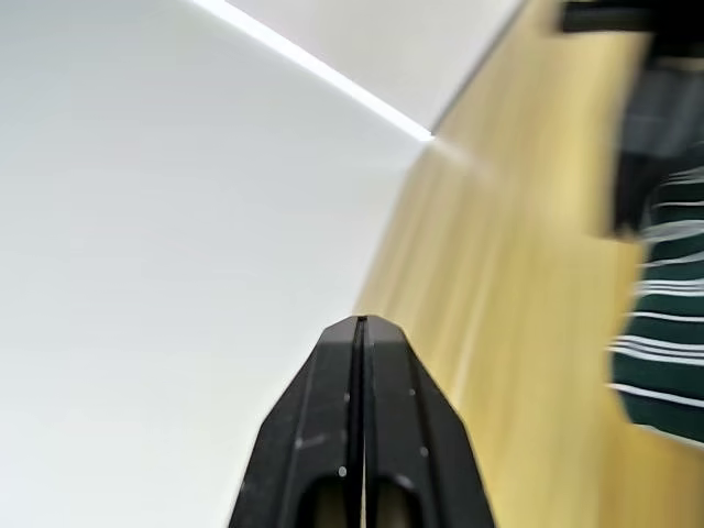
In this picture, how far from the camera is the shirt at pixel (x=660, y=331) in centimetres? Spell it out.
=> seventeen centimetres
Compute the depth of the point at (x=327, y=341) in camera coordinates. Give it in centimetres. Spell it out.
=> eight centimetres
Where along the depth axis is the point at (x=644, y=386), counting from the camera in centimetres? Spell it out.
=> seventeen centimetres
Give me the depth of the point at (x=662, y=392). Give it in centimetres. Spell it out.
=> sixteen centimetres
